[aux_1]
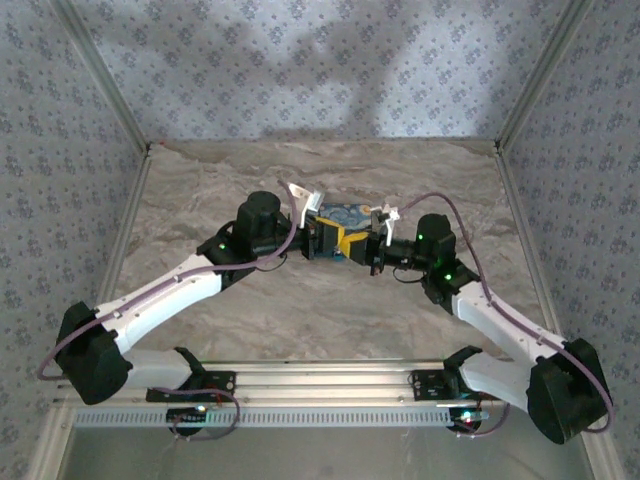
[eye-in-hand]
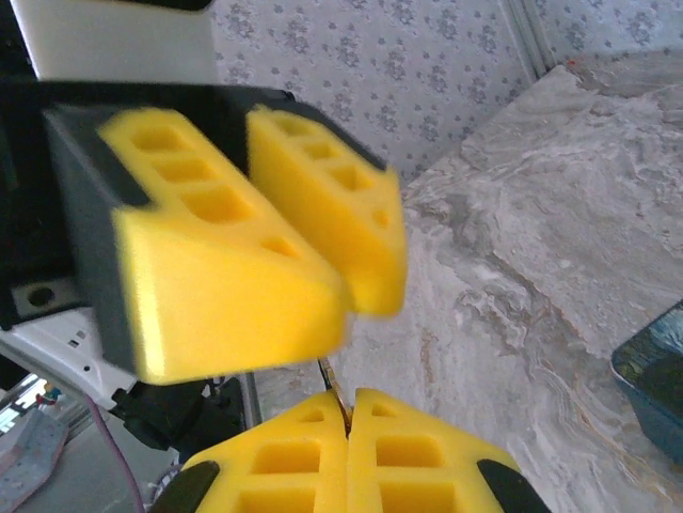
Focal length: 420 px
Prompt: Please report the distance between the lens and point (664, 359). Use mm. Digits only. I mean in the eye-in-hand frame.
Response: 225

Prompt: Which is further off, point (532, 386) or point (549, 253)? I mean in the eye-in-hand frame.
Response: point (549, 253)

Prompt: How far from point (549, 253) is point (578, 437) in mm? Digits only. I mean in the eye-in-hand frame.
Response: 195

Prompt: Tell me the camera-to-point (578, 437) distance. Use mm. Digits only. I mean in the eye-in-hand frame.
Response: 291

